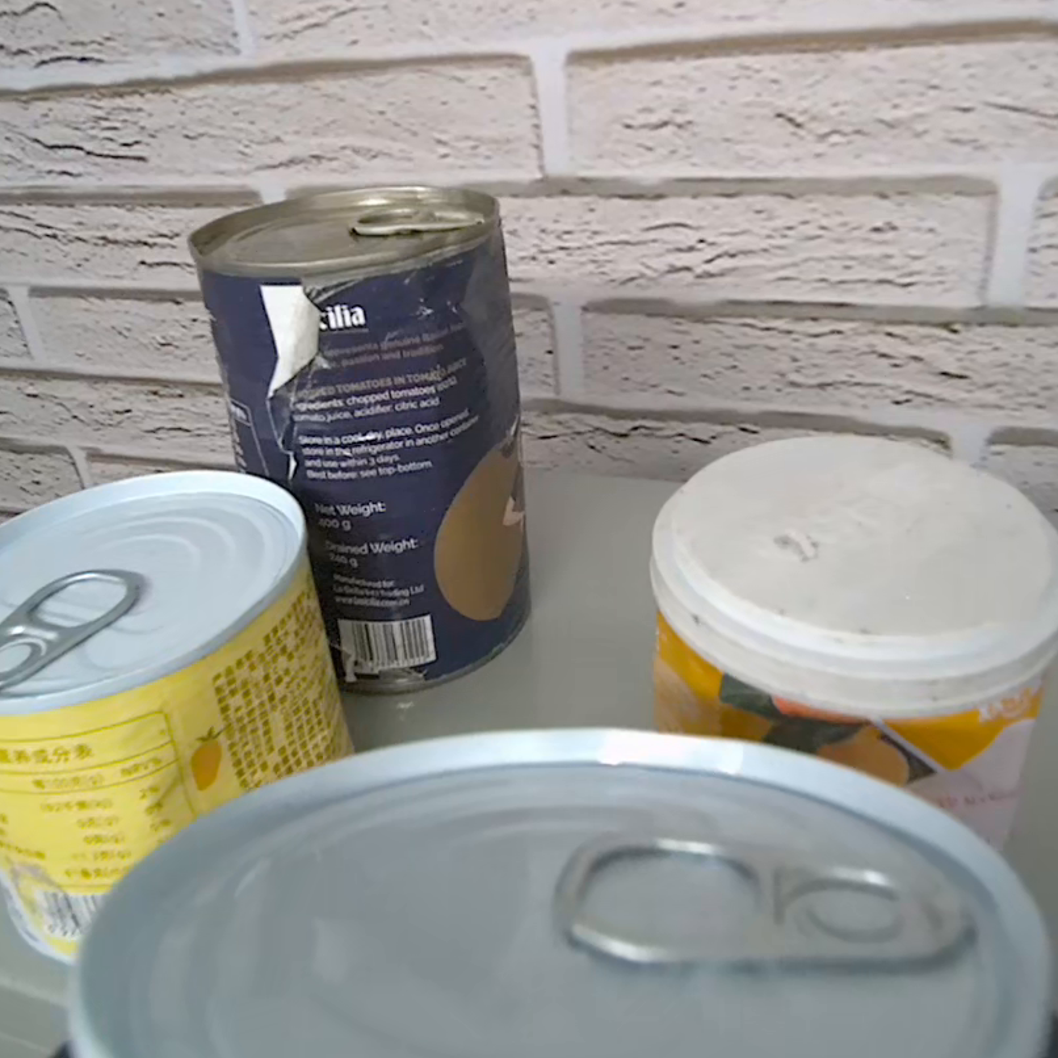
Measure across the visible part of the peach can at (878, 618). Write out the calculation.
Actual span ≈ 6.2 cm
Opposite edges: (651, 537), (1044, 677)
Apparent span = √((1044 − 651)² + (677 − 537)²) = 417 px
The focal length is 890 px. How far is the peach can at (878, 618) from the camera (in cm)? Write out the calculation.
Depth = focal length × actual span ÷ apparent span = 890 × 6.2 ÷ 417 = 13.2 cm
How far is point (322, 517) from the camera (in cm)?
21.1
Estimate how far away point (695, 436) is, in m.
0.398
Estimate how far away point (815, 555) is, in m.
0.142
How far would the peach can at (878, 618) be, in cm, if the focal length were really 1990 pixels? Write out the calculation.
Depth = focal length × actual span ÷ apparent span = 1990 × 6.2 ÷ 417 = 29.6 cm
